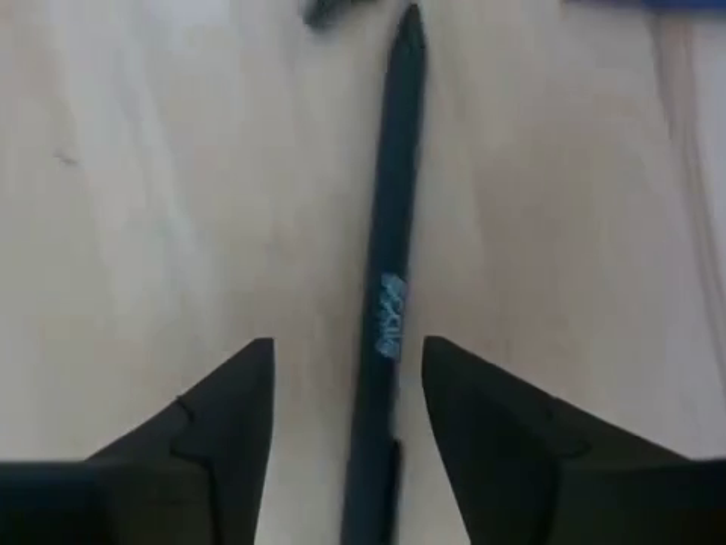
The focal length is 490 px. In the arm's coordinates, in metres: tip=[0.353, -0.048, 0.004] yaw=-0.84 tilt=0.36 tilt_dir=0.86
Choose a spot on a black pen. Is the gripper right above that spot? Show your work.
Black pen: pixel (383, 317)
Where the gripper would land: (349, 355)
Error right in the picture ~ 0.007 m
Error up in the picture ~ 0.010 m
Picture right, in the arm's axes = (cos(yaw), sin(yaw)) = (cos(-0.84), sin(-0.84)) = (0.667, -0.745)
Picture up, in the arm's axes = (-sin(yaw), cos(yaw)) = (0.745, 0.667)
Move = error right * picture right + error up * picture up = 0.007 * (0.667, -0.745) + 0.010 * (0.745, 0.667) = (0.012, 0.001) m
New position = tip + move = (0.353, -0.048) + (0.012, 0.001) = (0.365, -0.047) m
Length of the move = sqrt(0.012**2 + 0.001**2) = 0.012 m
Lined up (within 0.02 m)? 0.012 < 0.02, so yes
